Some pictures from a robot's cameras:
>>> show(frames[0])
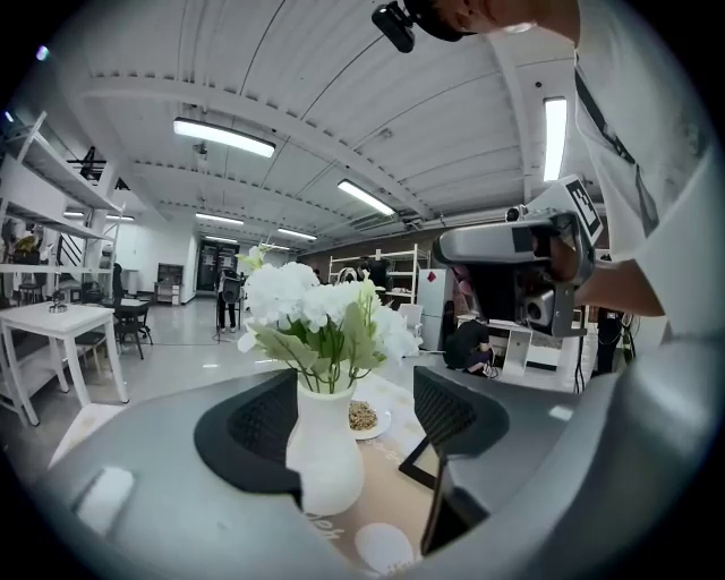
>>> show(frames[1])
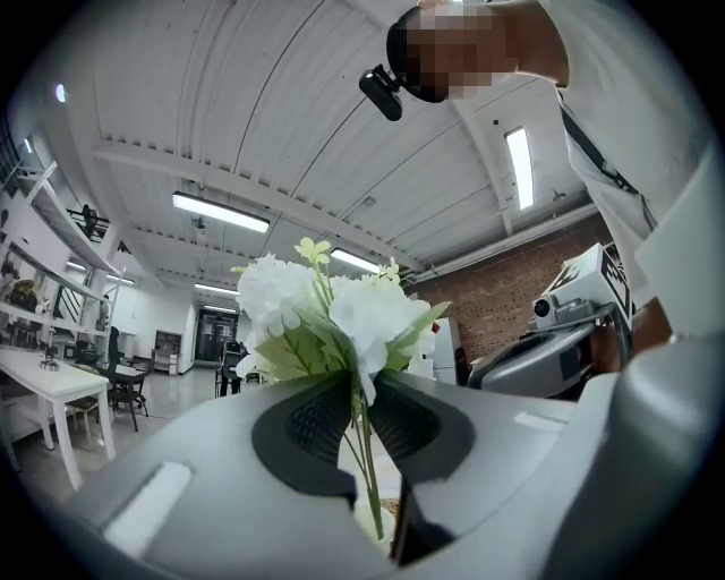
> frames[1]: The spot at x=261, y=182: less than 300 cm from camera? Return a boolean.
True
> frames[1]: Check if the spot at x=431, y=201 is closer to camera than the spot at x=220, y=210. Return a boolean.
False
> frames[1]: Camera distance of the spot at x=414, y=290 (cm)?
422 cm.
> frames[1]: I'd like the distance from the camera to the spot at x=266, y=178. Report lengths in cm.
167 cm.
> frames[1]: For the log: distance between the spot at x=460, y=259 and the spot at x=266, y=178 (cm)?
353 cm.
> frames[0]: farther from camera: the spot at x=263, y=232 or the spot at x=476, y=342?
The spot at x=263, y=232.
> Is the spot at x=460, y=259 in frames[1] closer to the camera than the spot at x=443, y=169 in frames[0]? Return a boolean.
False
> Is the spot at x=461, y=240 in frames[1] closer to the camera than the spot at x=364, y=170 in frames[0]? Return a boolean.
False
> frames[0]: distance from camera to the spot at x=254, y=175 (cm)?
252 cm.
